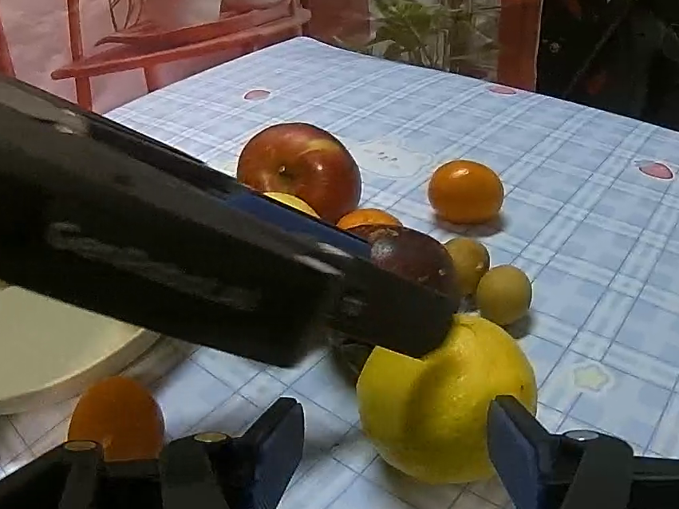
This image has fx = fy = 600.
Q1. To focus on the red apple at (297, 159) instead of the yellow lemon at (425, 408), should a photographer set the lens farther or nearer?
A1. farther

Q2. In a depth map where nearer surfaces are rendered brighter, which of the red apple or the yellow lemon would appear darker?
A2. the red apple

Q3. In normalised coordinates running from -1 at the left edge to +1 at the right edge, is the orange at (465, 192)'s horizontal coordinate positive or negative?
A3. positive

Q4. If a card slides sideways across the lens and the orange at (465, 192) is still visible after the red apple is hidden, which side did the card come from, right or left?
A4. left

